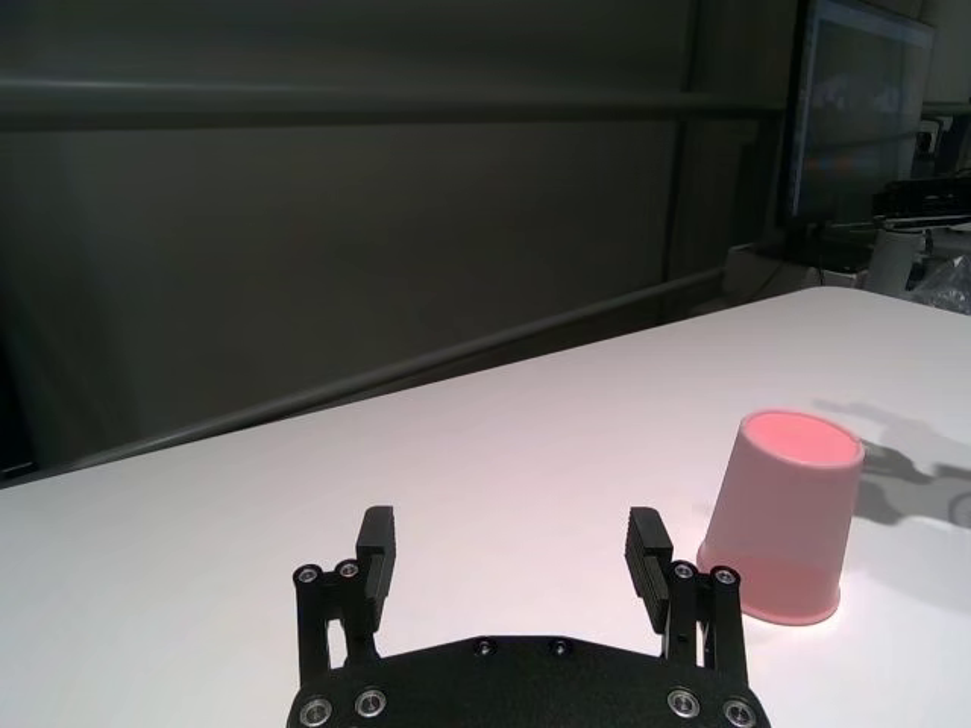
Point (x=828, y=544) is 5.1 cm above the tabletop.
